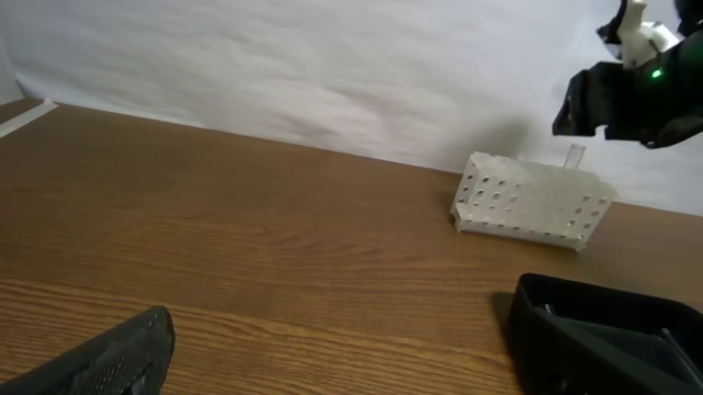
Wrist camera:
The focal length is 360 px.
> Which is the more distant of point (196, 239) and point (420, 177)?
point (420, 177)
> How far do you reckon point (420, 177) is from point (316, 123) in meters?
0.201 metres
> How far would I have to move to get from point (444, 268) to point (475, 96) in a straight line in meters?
0.320 metres
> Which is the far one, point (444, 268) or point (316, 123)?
point (316, 123)
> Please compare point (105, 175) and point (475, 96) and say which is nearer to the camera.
point (105, 175)
